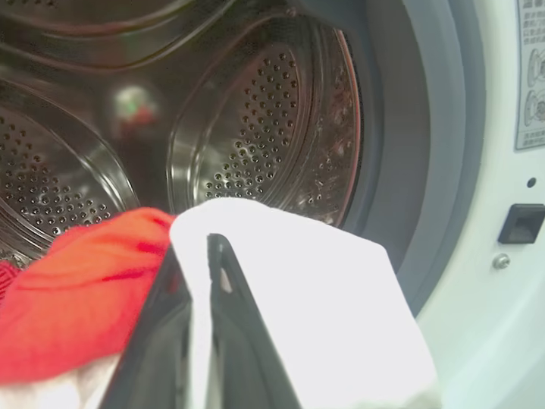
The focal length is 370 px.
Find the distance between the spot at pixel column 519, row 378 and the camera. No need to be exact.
approx. 224mm
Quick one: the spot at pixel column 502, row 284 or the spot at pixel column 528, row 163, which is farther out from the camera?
the spot at pixel column 502, row 284
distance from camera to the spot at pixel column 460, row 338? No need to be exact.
approx. 218mm
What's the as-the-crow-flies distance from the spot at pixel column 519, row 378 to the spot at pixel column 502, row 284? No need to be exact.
approx. 57mm
